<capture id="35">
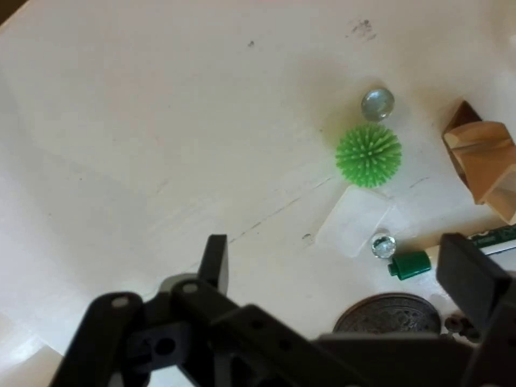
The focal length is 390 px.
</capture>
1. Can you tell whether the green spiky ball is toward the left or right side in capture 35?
right
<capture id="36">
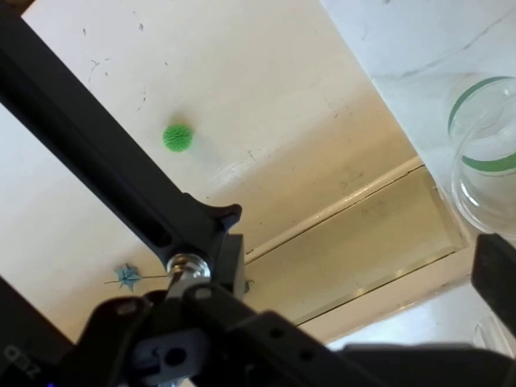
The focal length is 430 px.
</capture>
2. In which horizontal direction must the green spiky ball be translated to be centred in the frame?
right
